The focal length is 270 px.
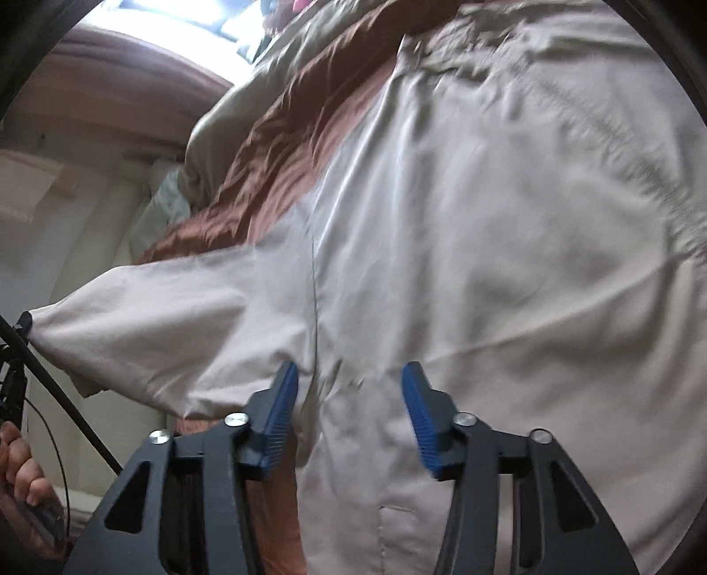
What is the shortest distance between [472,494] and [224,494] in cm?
5.6

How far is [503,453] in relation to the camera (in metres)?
0.061

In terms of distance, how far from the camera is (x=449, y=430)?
0.230ft

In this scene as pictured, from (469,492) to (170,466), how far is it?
7.5 centimetres

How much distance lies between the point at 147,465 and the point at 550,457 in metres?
0.111

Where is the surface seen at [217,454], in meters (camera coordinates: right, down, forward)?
(-0.036, 0.041, 0.059)

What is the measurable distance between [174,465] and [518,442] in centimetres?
10.0

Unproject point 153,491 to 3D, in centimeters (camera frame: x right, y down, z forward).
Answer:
(-4.8, 4.6, 4.0)

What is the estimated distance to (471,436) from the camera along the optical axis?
0.065 meters

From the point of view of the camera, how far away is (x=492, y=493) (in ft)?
0.147

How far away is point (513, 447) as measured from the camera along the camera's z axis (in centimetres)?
6.2

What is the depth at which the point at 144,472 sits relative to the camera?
0.048m

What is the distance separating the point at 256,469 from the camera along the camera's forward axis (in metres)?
0.061

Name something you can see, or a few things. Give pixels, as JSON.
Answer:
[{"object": "bedspread", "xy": [283, 155]}]

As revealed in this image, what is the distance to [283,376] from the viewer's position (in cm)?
10.1
